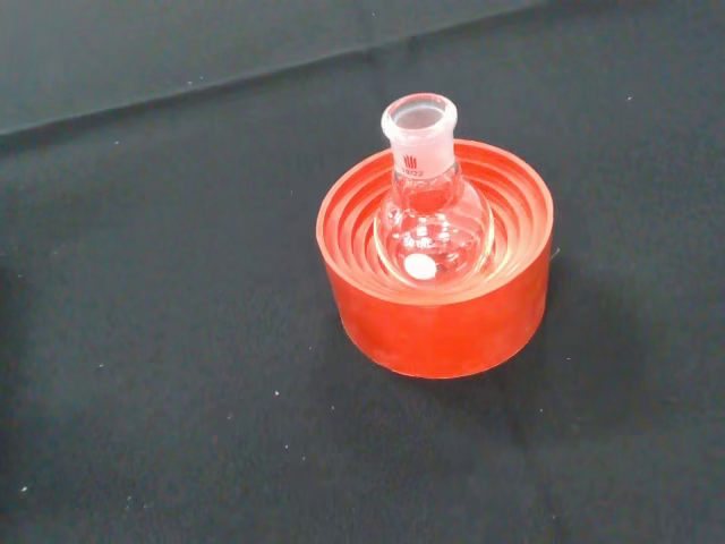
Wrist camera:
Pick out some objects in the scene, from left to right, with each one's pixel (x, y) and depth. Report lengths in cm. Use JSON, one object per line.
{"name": "clear glass flask", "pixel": [433, 228], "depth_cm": 26.5}
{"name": "red round flask stand", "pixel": [474, 328], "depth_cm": 25.9}

